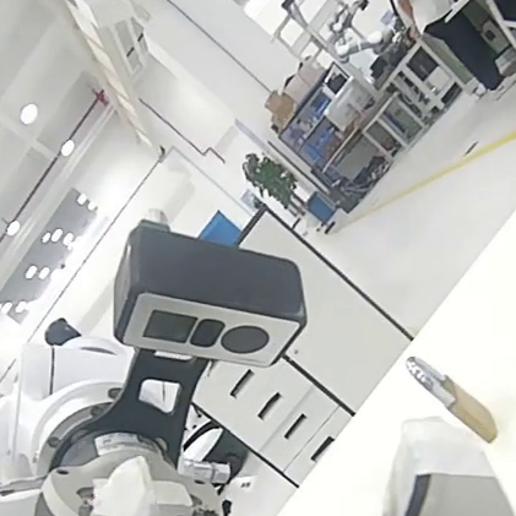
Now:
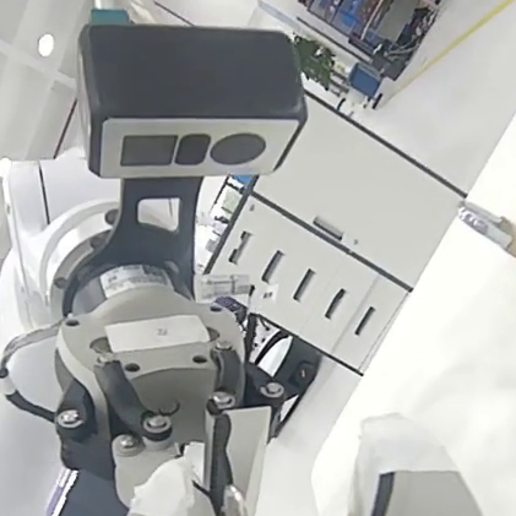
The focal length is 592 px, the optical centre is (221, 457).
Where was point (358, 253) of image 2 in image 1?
[297, 362]
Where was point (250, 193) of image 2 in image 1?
hidden
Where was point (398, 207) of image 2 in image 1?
[337, 329]
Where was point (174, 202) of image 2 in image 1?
moved
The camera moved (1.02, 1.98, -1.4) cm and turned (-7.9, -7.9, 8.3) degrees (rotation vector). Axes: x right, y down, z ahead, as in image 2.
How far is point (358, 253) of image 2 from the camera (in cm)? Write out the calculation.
Match in image 1: (297, 362)
Lens distortion: small
Corrected for the turn = (297, 362) rotated by (7.9, 7.9, -8.3) degrees = (364, 255)
Disparity in x = 364 − 358 = 6 px, too small to triangulate
Estimated depth ≈ 197.4 cm
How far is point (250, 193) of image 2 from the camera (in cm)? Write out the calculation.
Match in image 1: hidden, so can't triangulate
Estimated depth ≈ 187.8 cm
